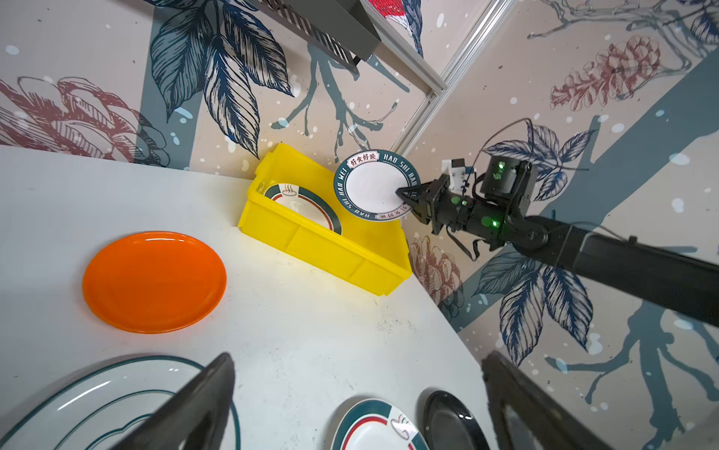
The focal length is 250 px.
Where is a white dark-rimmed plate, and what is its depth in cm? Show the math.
Position in the image: (373, 172)
Edges: (364, 218), (386, 151)
Size in the image = √((386 − 364)² + (218 − 151)²) = 71 px
Physical size ≈ 14.4 cm
Distance from the camera = focal length × physical size / size in the image = 250 × 14.4 / 71 = 50.7 cm
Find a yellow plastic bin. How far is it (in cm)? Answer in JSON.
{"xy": [365, 257], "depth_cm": 51.7}
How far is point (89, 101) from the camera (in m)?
0.387
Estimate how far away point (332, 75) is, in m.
0.578
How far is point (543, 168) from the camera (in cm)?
58.8
